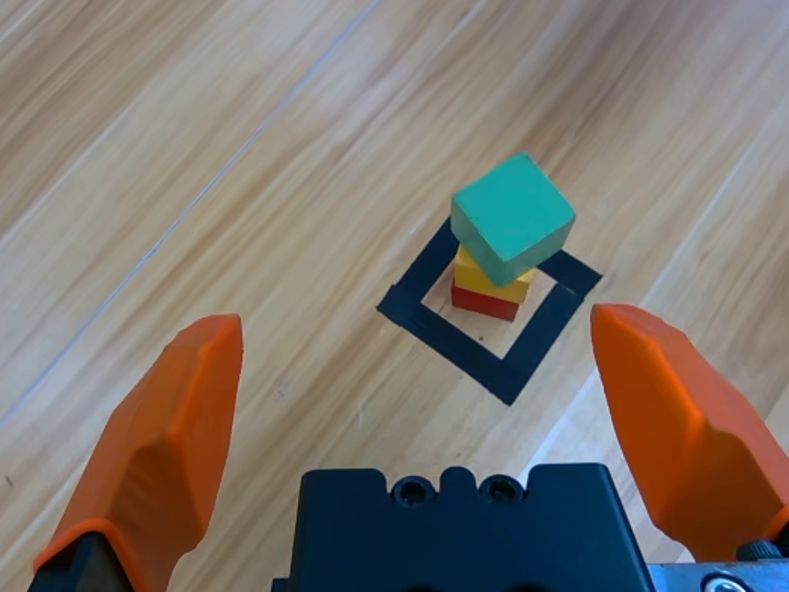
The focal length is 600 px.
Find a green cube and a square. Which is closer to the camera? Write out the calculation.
Green cube: pixel (511, 217), depth ≈ 26.2 cm
Square: pixel (505, 375), depth ≈ 36.0 cm
Depths: 26.2 < 36.0
Closer to the camera: green cube
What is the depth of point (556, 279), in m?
0.374
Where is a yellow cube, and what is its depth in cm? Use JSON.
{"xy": [470, 277], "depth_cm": 32.3}
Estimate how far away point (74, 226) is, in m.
0.428
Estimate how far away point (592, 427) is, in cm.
34.5
